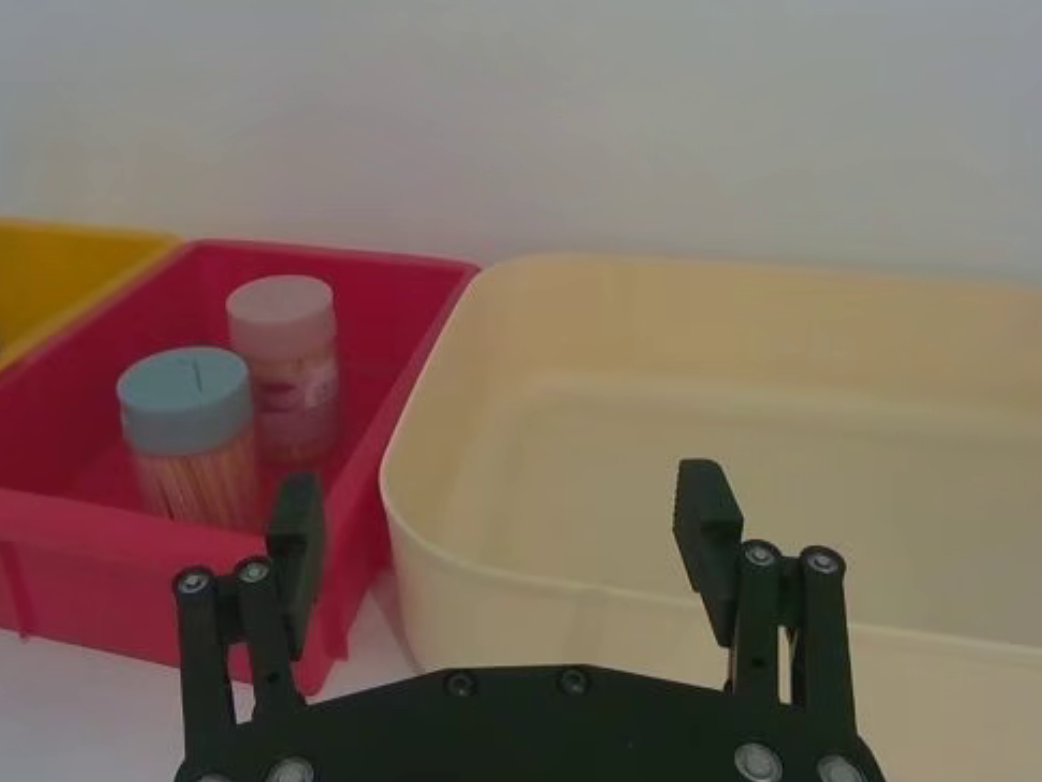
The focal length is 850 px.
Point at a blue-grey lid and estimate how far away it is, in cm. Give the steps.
Pixel: (185, 398)
Edge pixels: (121, 409), (249, 394)
Apparent size = sqrt((249 - 121)^2 + (409 - 394)^2) = 129 px
Actual size ≈ 4.7 cm
Distance from the camera = focal length * actual size / apparent size = 850 * 4.7 / 129 = 31.0 cm
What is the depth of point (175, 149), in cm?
56.2
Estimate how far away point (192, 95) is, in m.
0.54
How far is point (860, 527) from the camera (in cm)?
38.4
